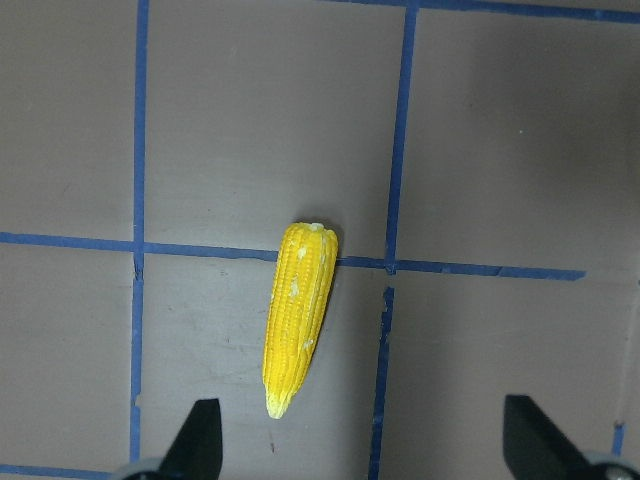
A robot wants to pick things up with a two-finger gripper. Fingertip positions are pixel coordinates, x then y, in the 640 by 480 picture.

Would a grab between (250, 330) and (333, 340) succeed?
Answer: Yes

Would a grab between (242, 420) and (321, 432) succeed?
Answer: No

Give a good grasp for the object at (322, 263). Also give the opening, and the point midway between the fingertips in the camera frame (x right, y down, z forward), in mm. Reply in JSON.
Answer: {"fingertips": [[258, 313], [331, 327]], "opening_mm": 69, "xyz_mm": [-26, 73, 430]}

